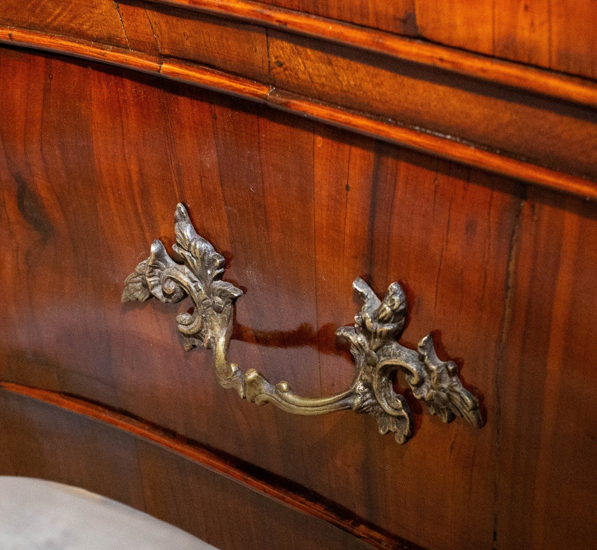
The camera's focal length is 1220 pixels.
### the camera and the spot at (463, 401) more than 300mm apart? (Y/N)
Y

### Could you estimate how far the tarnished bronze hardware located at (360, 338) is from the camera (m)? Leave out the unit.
0.445

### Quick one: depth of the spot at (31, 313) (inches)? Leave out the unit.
22.3

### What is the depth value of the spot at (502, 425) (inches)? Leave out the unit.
16.9

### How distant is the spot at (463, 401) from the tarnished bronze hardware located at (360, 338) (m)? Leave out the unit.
0.045

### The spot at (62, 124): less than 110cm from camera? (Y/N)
Y

